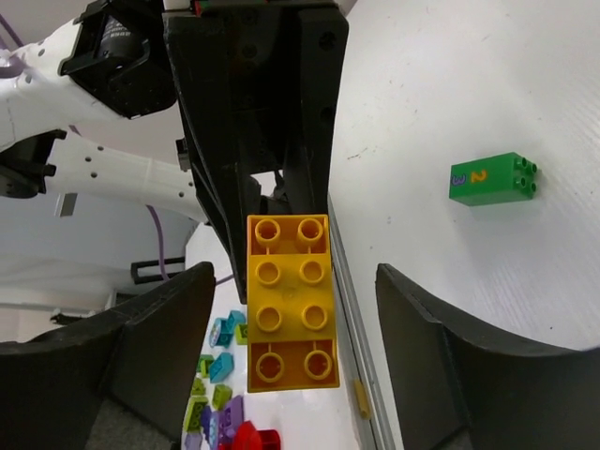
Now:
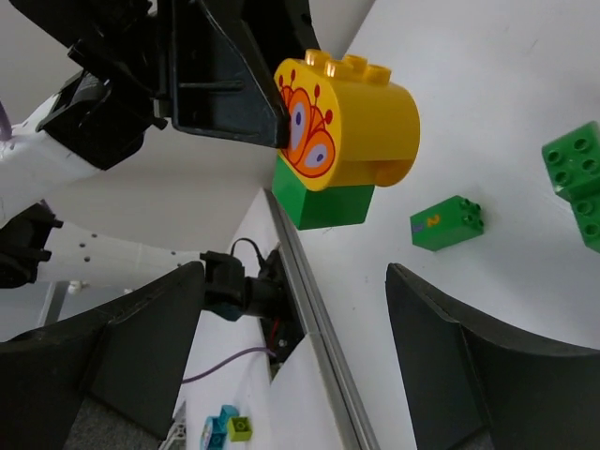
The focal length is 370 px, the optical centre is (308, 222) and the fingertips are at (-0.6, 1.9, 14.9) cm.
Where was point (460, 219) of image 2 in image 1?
[511, 182]
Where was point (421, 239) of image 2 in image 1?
[459, 193]
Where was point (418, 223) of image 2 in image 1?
[460, 175]
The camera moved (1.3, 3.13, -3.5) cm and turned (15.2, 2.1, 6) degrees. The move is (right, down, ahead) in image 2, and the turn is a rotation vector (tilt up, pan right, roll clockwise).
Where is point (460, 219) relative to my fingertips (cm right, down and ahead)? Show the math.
Same point in image 1: (511, 182)
Lens distortion: small
Without the rotation = (511, 182) rotated by (-15.2, -2.1, -6) degrees = (493, 260)
Disparity in y = 260 - 219 = 41 px
Pixels from centre = 260 - 222 = 38 px
Depth = (focal length · move down - pixels from centre · move ahead) / disparity = (370 · 3.13 - 38 · (-3.5)) / 41 = (1158.1 - (-133)) / 41 = 1291.1 / 41 = 31.5 cm
Right of the camera ≈ 13.1 cm
Down from the camera ≈ -0.2 cm
Offset = (right, down, depth) - fingertips = (13.1, -0.2, 31.5) - (-0.6, 1.9, 14.9) = (13.7, -2.1, 16.6) cm
Between the fingers? no
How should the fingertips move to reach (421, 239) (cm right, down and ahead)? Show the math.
Same point in image 1: (459, 193)
Lens distortion: small
Without the rotation = (459, 193) rotated by (-15.2, -2.1, -6) degrees = (446, 277)
Disparity in y = 277 - 239 = 38 px
Pixels from centre = 277 - 222 = 55 px
Depth = (focal length · move down - pixels from centre · move ahead) / disparity = (370 · 3.13 - 55 · (-3.5)) / 38 = (1158.1 - (-192.5)) / 38 = 1350.6 / 38 = 35.5 cm
Right of the camera = (x - centre x) · depth / focal length = (421 - 308) · 35.5 / 370 = 10.8 cm
Down from the camera = (y - centre y) · depth / focal length = (239 - 222) · 35.5 / 370 = 1.6 cm
Offset = (right, down, depth) - fingertips = (10.8, 1.6, 35.5) - (-0.6, 1.9, 14.9) = (11.4, -0.3, 20.6) cm
Between the fingers? no
